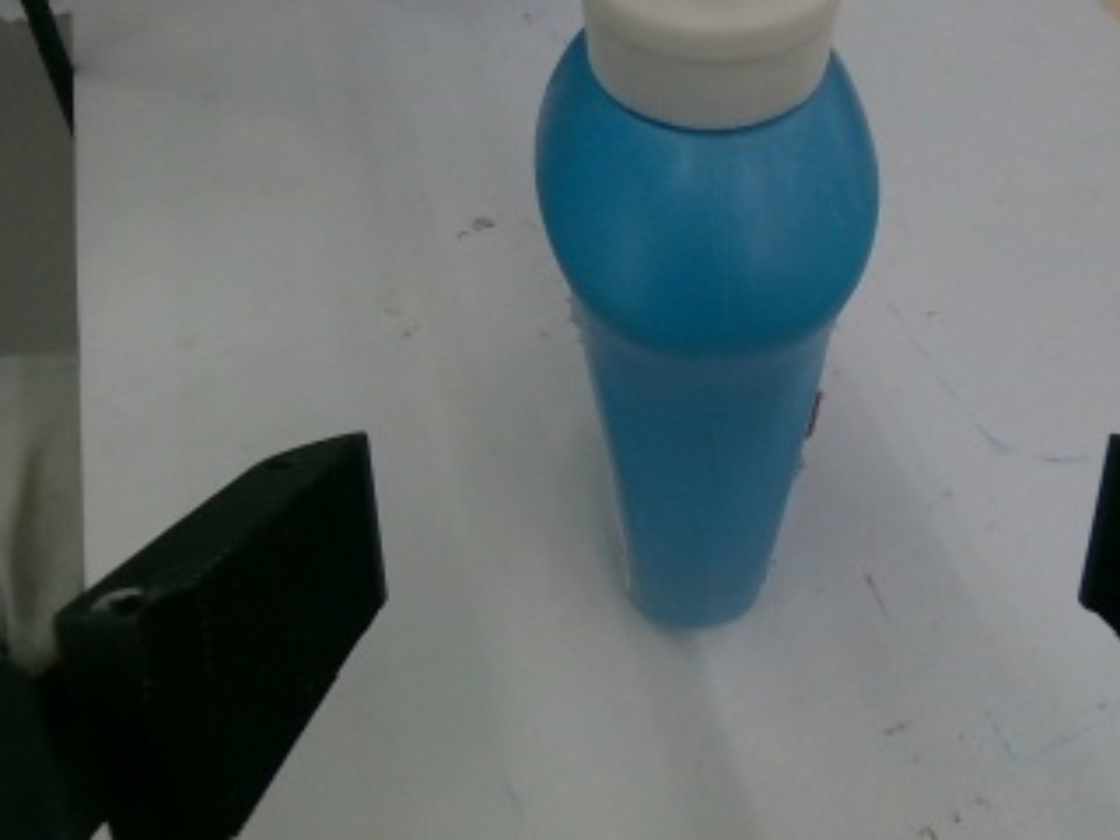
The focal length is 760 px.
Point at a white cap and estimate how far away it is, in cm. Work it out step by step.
Location: (705, 61)
Opposite edges: (593, 64), (824, 64)
Apparent size = 824 - 593 = 231 px
Real size: about 2.9 cm
Distance from the camera = focal length * real size / apparent size = 760 * 2.9 / 231 = 9.5 cm
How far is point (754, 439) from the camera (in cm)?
13.2
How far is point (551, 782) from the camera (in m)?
0.22
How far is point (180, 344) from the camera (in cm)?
29.3
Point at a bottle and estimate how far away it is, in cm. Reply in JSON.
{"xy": [705, 145], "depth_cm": 9.7}
